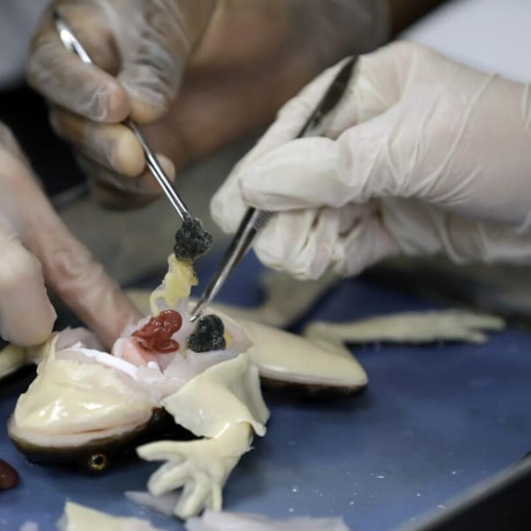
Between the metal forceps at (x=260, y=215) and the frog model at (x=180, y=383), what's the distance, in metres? Approx. 0.079 metres
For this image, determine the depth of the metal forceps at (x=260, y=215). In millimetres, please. Approx. 532 millimetres
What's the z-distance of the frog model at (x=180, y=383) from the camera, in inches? Approx. 19.0 inches
